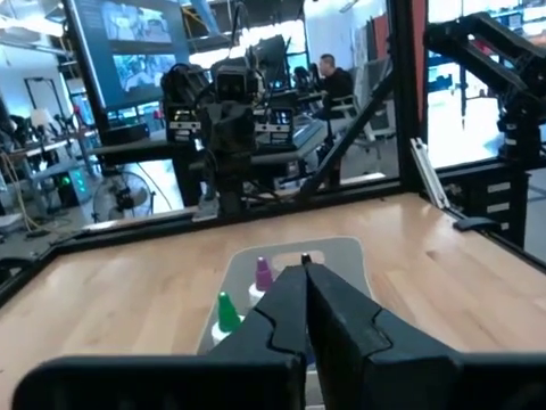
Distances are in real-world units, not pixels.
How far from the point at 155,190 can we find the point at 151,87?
7.275ft

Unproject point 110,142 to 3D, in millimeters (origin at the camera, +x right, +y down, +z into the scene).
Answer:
(-545, -208, 1228)

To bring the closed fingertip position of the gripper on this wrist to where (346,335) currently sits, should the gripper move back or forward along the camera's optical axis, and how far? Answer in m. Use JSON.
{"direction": "back", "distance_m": 0.043}

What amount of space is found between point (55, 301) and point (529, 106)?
2.911 feet

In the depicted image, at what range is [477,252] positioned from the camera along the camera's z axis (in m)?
0.483

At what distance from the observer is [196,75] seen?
715 millimetres

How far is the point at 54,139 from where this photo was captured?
437.3cm

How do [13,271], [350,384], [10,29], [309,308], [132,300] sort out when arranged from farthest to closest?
[10,29], [13,271], [132,300], [309,308], [350,384]

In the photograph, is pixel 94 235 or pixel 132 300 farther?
pixel 94 235

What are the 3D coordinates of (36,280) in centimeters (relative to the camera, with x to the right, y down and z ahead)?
(-41.4, 13.2, 63.2)

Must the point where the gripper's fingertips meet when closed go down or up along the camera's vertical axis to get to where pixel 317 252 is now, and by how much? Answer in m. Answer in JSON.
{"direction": "down", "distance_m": 0.032}

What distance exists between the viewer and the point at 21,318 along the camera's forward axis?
0.512 meters

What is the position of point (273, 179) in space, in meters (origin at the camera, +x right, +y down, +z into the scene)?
(0.001, -0.069, 1.005)

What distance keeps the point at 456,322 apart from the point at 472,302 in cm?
4.2

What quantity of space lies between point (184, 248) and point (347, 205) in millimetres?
324

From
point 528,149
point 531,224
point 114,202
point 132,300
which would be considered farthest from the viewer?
point 114,202

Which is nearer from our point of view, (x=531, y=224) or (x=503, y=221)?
(x=503, y=221)

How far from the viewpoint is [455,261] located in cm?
47.0

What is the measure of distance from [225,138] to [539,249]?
2.198 metres

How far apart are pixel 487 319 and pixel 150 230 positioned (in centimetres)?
59.5

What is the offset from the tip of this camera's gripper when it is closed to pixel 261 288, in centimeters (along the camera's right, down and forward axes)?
(-1.7, 4.2, 16.6)

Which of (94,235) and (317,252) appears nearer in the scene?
(317,252)

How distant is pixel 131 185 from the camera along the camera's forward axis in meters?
3.446

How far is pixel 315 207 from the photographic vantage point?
0.743 m

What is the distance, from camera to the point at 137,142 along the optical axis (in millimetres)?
1194

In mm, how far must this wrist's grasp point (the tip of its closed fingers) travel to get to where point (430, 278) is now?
385

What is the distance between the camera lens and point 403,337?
6.3 cm
